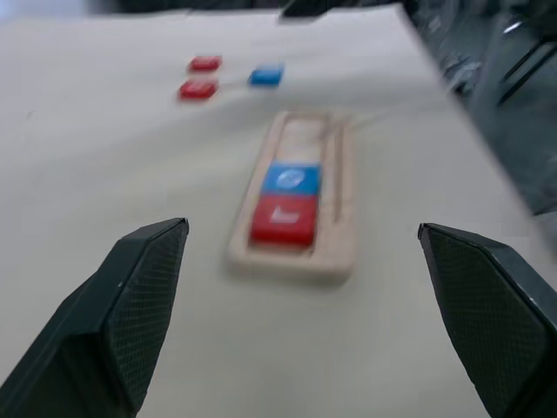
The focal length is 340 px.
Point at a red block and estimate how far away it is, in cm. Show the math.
Position in the image: (194, 89)
Edges: (179, 89), (217, 89)
Size in the image = 217 - 179 = 38 px
True size ≈ 3.5 cm
Distance from the camera = focal length · true size / size in the image = 340 · 3.5 / 38 = 31.3 cm
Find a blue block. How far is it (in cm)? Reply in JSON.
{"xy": [277, 185], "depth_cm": 18.7}
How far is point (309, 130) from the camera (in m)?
0.251
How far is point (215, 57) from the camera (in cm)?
39.6
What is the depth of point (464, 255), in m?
0.079
